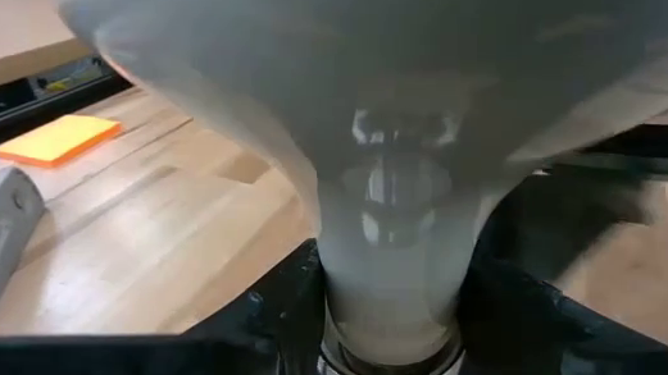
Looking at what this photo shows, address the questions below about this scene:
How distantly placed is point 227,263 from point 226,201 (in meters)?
0.06

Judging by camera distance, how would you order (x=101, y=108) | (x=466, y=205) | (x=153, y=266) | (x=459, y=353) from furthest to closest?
(x=101, y=108)
(x=153, y=266)
(x=459, y=353)
(x=466, y=205)

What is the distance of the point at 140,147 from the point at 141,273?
161mm

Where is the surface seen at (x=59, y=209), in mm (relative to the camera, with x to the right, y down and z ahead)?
(-191, 15, 290)

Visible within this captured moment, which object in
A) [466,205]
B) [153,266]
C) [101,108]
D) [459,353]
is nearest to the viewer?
[466,205]

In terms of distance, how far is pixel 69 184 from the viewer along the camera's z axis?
0.32 meters

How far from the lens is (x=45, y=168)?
0.34 m

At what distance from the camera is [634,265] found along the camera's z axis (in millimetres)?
209

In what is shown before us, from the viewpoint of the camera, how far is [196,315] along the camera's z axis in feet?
0.68

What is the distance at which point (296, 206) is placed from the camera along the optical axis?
0.28 m

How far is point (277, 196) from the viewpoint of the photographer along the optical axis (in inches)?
11.21

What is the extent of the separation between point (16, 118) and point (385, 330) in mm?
459

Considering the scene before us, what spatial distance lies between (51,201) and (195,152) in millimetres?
107

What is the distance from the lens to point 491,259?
90 millimetres

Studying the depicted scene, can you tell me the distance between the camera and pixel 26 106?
0.42 metres

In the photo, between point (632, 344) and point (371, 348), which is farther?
point (371, 348)

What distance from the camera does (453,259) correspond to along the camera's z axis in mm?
76

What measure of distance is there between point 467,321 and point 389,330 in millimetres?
18

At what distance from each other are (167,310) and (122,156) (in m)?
0.19

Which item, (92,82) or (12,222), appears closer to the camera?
(12,222)

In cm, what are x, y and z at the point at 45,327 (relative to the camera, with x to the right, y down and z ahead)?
(-14.3, 6.9, 20.6)

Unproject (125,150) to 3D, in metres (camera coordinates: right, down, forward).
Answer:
(-0.179, -0.032, 0.358)

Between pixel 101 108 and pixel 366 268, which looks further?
pixel 101 108
